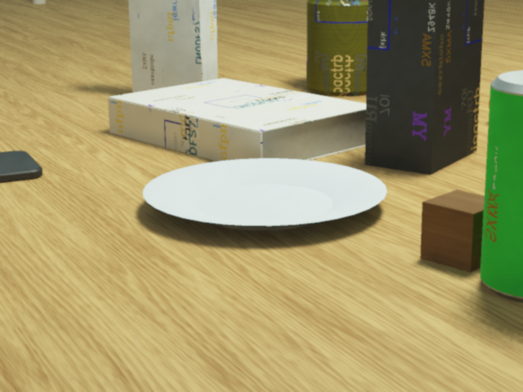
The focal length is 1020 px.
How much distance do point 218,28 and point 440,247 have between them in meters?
1.222

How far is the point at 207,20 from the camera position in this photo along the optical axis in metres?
1.111

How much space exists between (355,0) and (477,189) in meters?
0.410

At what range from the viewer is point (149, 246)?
667 mm

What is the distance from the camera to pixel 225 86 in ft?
3.380

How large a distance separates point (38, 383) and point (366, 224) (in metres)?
0.296

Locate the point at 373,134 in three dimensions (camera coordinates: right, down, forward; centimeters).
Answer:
(9.4, -5.2, 85.1)

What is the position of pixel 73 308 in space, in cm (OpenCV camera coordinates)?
(-10.4, 6.3, 56.6)

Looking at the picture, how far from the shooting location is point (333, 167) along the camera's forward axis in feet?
2.631

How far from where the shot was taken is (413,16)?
31.70 inches

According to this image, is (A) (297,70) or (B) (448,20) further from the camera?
(A) (297,70)

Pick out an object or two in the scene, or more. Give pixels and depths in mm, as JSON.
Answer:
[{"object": "book", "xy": [239, 121], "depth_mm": 871}, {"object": "block", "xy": [453, 229], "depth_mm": 616}]

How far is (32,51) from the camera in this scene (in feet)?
5.047

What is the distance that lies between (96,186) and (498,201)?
35.8 cm

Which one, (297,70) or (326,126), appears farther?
(297,70)

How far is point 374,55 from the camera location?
32.78 inches

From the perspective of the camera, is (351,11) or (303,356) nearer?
(303,356)

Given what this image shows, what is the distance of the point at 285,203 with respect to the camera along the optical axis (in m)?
0.742
